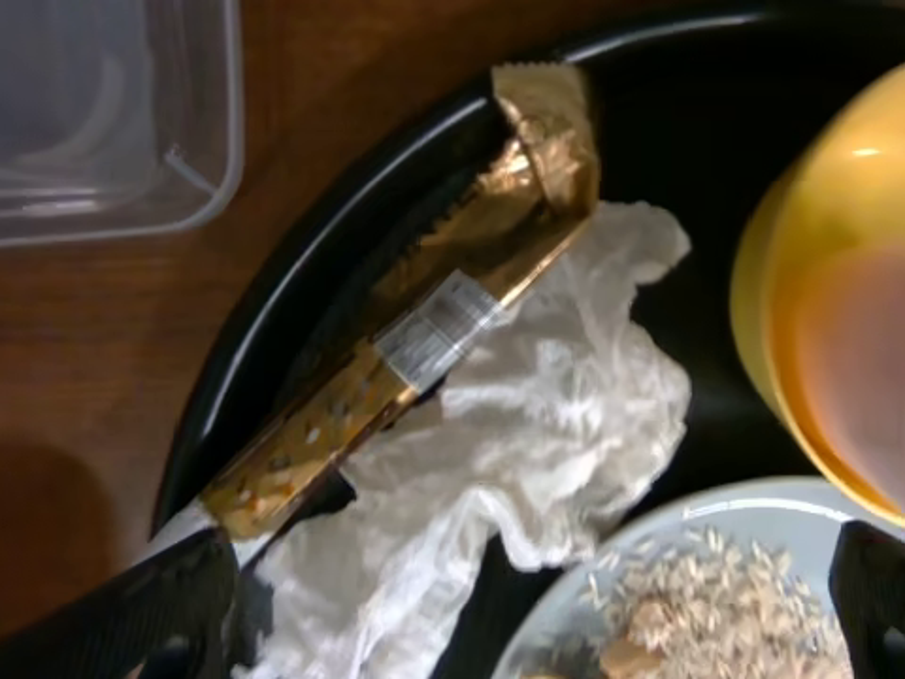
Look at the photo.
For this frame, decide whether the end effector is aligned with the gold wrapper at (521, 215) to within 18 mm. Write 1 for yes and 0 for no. 0
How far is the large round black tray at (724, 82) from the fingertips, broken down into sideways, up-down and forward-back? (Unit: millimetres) right: 55 mm, then up: 62 mm, then forward: 125 mm
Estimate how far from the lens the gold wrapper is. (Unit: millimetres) 160 mm
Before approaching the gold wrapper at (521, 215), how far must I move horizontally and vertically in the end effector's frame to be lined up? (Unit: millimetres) left: 5 mm, then up: 31 mm
